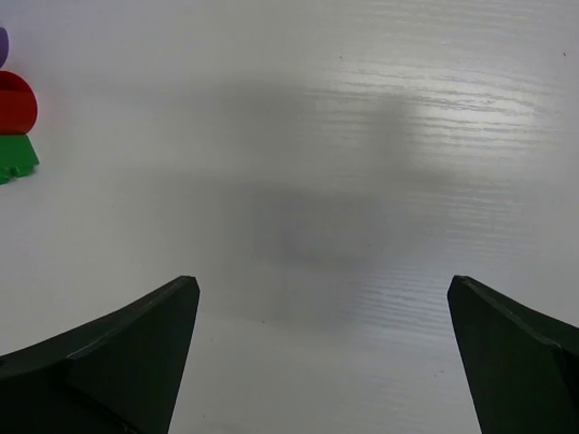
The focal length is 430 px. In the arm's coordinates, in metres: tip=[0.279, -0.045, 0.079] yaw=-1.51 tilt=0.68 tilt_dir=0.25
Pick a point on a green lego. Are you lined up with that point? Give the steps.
Green lego: at (7, 156)
Going straight down, the gripper lands at: (349, 231)
Gap right in the picture ~ -0.193 m
Gap up in the picture ~ 0.044 m
Picture right, in the arm's axes = (cos(yaw), sin(yaw)) = (cos(-1.51), sin(-1.51)) = (0.061, -0.998)
Picture up, in the arm's axes = (-sin(yaw), cos(yaw)) = (0.998, 0.061)
Move = gap right * picture right + gap up * picture up = -0.193 * (0.061, -0.998) + 0.044 * (0.998, 0.061) = (0.032, 0.195) m
Target = tip + move = (0.279, -0.045) + (0.032, 0.195) = (0.311, 0.150) m
Distance to move = sqrt(0.032**2 + 0.195**2) = 0.198 m
Lined up (within 0.02 m)? 0.198 >= 0.02, so no
